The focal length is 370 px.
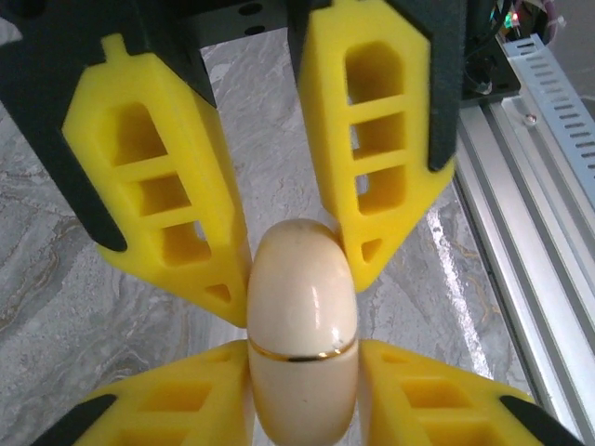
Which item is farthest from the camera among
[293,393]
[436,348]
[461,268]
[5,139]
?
[5,139]

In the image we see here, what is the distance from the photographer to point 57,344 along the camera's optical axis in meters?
0.295

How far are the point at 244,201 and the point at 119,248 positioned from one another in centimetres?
26.3

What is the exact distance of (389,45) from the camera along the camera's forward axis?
61 millimetres

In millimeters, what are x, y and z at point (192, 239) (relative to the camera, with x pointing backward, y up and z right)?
(-86, -4, -26)

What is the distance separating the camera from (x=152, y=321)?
29.5cm

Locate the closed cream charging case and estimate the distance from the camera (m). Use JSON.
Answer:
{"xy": [302, 325], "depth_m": 0.065}

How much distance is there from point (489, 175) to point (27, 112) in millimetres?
333

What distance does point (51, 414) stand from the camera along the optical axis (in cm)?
27.2

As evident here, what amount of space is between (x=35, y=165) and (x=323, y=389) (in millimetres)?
435

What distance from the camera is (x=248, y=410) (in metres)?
0.077

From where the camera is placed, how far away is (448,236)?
298 millimetres

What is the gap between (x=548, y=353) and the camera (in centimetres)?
25.3

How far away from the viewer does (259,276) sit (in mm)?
72

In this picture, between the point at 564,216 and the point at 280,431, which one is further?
the point at 564,216

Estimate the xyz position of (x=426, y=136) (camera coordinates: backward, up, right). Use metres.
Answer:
(-0.070, 0.017, 0.024)

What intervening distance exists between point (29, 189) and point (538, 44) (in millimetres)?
547

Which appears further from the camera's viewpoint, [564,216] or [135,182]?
[564,216]
